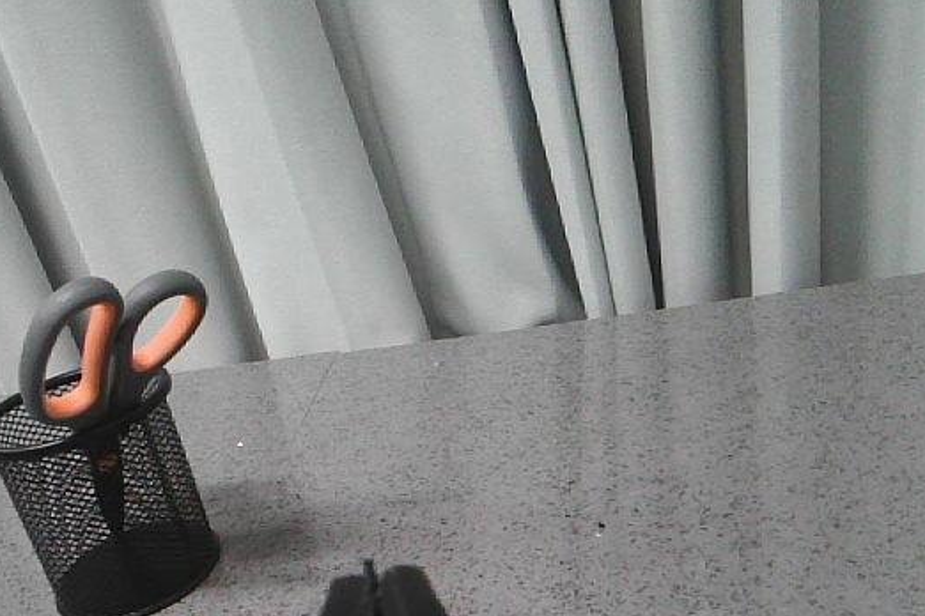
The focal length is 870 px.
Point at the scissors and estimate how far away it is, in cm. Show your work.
Pixel: (116, 370)
Edge pixels: (37, 420), (153, 275)
Apparent span = √((153 − 37)² + (420 − 275)²) = 186 px
Actual span ≈ 7.4 cm
Distance = focal length × actual span ÷ apparent span = 870 × 7.4 ÷ 186 = 34.6 cm
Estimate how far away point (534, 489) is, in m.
0.430
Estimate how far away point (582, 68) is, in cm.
55.1
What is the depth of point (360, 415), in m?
0.548
